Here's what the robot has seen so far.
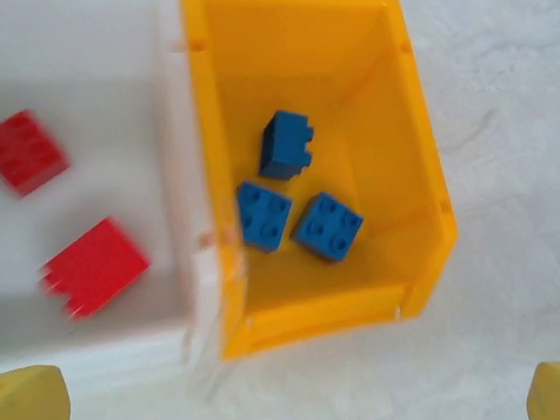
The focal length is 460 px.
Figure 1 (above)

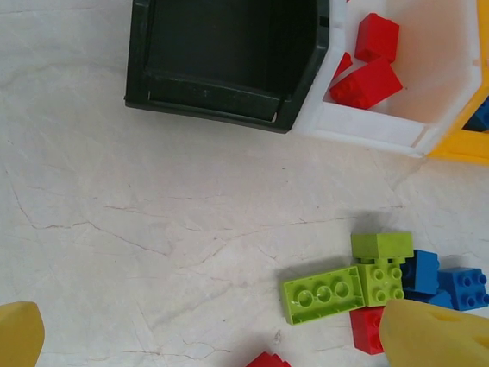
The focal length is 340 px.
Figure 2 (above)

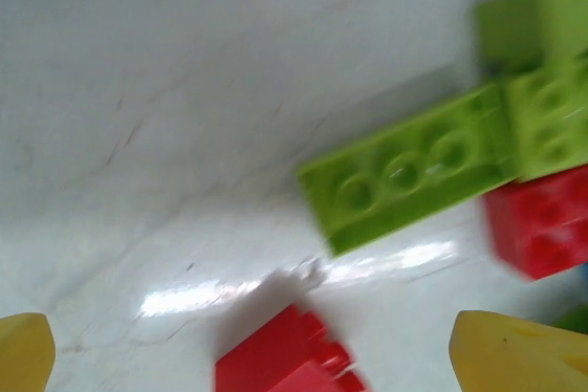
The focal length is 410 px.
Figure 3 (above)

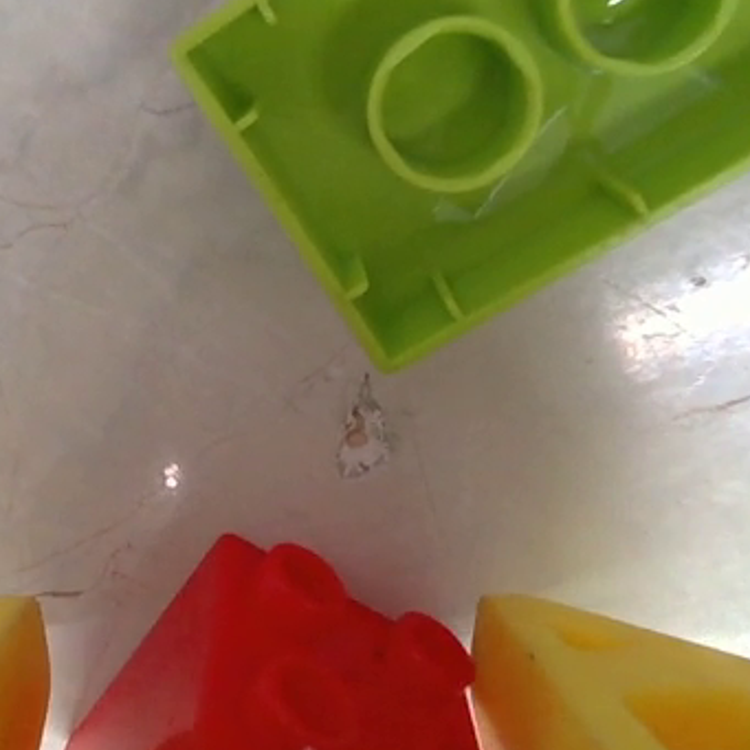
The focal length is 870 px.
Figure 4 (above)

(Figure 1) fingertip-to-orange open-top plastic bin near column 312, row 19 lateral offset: 1.0 cm right
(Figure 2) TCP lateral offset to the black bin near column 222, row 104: 0.9 cm right
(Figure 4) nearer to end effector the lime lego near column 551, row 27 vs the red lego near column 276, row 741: the red lego
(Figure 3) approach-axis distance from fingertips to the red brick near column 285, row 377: 1.6 cm
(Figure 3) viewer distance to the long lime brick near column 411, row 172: 13.1 cm
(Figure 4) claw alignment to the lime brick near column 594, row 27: 2.7 cm right; 6.3 cm up
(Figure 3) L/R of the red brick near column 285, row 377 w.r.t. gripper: right
